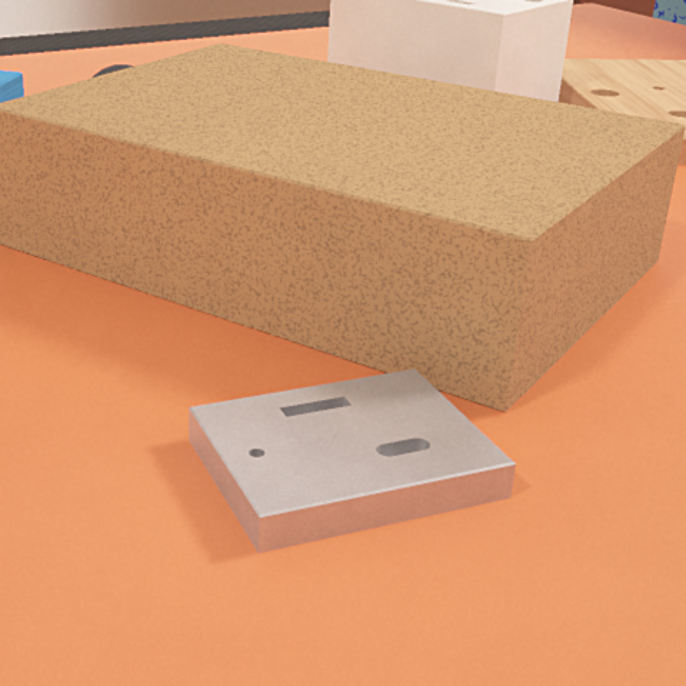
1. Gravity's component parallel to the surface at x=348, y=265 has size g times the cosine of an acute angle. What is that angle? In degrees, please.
0 deg
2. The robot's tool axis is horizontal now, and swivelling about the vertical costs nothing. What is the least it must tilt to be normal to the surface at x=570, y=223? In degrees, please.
0 deg
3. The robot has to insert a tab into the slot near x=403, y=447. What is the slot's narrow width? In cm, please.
0.6 centimetres
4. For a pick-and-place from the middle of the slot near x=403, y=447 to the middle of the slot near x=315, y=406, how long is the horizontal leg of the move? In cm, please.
3.0 centimetres
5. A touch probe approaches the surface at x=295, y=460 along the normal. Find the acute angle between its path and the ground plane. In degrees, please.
90 deg
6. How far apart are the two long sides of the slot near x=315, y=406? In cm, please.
0.5 centimetres
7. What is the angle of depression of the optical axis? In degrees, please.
27 deg
